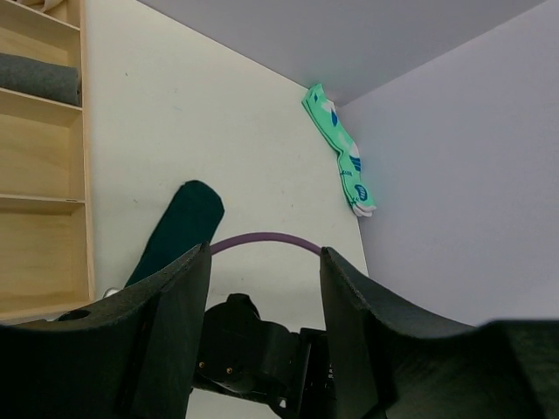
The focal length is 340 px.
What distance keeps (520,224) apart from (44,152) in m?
0.837

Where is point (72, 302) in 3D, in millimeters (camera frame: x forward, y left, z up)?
(357, 218, -96)

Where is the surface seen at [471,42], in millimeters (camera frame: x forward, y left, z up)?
(780, -446, 391)

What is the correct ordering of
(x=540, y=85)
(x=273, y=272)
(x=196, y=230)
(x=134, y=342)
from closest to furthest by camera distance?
(x=134, y=342) < (x=196, y=230) < (x=273, y=272) < (x=540, y=85)

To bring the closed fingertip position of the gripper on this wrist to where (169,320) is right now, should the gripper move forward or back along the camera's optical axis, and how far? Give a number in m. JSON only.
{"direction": "back", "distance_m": 0.056}

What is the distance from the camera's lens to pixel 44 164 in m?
0.386

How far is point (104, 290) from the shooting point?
0.407 m

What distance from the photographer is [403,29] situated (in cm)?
71.4

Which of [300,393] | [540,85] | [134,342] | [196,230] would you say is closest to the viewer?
[134,342]

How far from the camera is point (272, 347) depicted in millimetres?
237

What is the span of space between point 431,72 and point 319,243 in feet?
1.690

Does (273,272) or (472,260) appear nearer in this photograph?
(273,272)

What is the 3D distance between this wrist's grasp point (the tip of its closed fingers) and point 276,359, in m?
0.123

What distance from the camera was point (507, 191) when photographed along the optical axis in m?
0.720

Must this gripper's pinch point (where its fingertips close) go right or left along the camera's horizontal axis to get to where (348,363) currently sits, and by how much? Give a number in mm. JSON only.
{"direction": "right", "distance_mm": 24}

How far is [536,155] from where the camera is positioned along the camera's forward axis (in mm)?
688

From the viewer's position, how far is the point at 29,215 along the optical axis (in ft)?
1.188

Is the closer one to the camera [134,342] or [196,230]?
[134,342]

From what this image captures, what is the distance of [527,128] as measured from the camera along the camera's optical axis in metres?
0.701

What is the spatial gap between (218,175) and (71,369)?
545 mm

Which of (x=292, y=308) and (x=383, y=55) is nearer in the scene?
(x=292, y=308)

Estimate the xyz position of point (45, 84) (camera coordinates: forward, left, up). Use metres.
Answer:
(0.362, 0.249, 0.137)

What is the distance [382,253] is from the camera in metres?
0.904

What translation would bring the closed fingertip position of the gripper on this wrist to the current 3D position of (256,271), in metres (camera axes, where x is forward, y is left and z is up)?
(0.449, 0.032, -0.086)

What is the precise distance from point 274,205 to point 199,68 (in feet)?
0.945

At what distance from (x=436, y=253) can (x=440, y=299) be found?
10.9 cm

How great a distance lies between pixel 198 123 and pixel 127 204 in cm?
20.1
